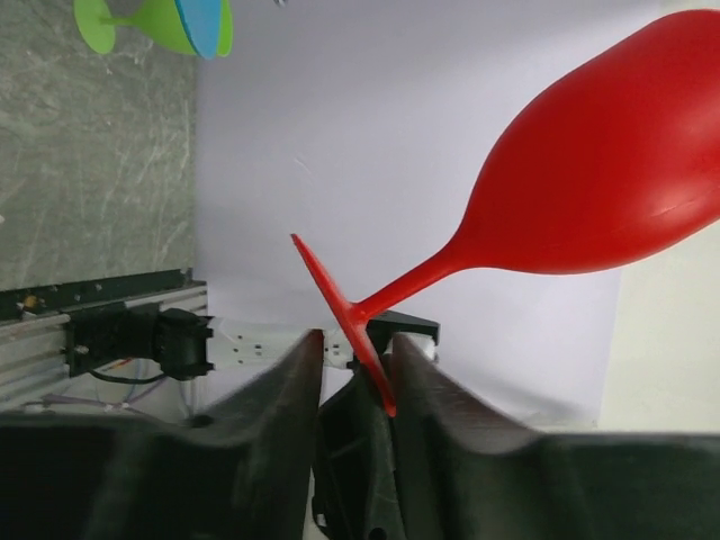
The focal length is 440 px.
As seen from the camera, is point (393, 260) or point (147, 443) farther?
point (393, 260)

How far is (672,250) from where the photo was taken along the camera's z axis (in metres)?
0.818

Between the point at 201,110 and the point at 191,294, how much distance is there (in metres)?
0.370

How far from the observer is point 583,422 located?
34.34 inches

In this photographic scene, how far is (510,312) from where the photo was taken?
0.863 m

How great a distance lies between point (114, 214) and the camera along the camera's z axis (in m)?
0.611

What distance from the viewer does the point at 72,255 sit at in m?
0.535

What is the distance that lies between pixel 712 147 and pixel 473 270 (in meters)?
0.730

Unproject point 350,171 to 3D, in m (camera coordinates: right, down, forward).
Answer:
(-0.017, -0.199, 0.865)

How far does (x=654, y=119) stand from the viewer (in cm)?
14.0

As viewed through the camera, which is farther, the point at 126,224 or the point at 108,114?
the point at 126,224

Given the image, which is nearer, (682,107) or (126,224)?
(682,107)

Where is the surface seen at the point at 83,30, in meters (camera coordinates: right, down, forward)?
(-0.338, -0.297, 0.534)

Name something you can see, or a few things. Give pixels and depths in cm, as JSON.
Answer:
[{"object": "bowl", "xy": [584, 191], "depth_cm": 14.6}]

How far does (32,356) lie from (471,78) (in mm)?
819

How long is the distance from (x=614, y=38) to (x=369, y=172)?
513 millimetres

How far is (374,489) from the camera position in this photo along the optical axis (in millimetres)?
184

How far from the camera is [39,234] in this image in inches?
19.11
